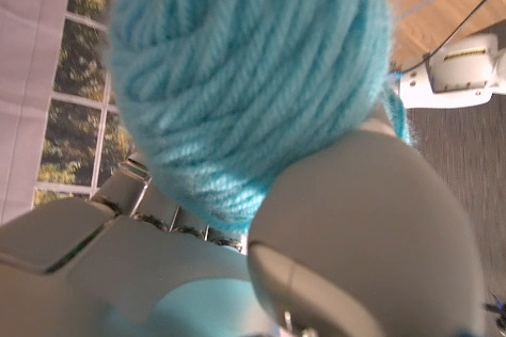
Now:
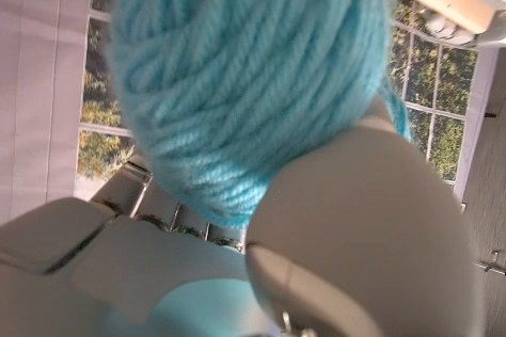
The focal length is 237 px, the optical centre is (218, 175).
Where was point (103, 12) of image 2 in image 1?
[63, 93]
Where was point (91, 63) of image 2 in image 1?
[50, 133]
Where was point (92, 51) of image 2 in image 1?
[52, 124]
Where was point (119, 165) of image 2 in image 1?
hidden
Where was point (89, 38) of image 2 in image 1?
[49, 114]
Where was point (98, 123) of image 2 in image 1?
[53, 182]
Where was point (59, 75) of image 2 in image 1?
[19, 143]
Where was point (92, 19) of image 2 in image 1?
[53, 99]
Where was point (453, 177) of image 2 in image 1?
hidden
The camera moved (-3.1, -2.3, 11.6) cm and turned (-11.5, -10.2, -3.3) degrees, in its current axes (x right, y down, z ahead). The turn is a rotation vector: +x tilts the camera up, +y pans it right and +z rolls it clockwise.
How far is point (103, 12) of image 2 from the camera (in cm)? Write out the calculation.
Same point in image 1: (63, 93)
Lens distortion: small, but non-square pixels can throw off triangulation
Depth ≈ 46.1 cm
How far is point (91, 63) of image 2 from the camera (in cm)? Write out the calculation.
Same point in image 1: (50, 133)
Lens distortion: small, but non-square pixels can throw off triangulation
Depth ≈ 46.5 cm
